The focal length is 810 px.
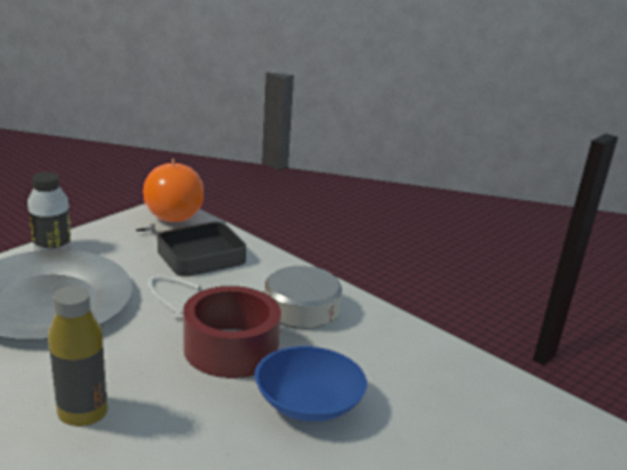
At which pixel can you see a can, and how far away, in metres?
(305,295), 0.859 metres

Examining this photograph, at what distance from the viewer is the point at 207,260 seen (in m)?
0.95

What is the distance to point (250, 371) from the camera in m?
0.78

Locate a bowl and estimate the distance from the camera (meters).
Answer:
[310, 383], 0.773 meters

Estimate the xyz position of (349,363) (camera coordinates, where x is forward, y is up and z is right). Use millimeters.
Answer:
(770, -122, 35)

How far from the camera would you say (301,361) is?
0.78 m

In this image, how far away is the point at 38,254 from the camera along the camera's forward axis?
3.081 ft

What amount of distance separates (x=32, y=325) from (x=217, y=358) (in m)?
0.21

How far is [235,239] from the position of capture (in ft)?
3.28

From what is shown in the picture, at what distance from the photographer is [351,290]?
945mm

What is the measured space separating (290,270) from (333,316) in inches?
2.95

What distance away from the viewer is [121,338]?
0.82m

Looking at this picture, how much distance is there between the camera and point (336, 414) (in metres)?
0.70

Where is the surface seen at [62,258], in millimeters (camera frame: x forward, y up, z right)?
(937, -28, -299)

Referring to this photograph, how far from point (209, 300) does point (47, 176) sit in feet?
0.90

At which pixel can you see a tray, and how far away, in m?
[199,247], 1.006 m
